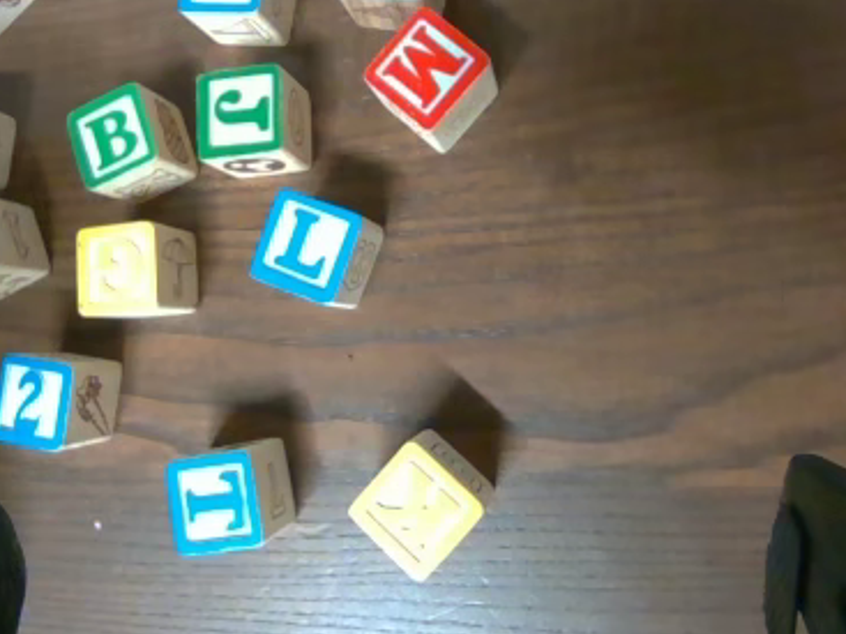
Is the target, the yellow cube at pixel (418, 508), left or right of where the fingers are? right
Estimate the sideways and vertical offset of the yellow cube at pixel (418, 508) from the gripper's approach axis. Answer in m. right by 0.013 m and down by 0.083 m
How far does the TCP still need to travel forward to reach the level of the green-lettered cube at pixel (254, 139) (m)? about 0.167 m
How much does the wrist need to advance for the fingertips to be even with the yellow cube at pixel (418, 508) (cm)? about 9.9 cm
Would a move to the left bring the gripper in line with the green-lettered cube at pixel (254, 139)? yes
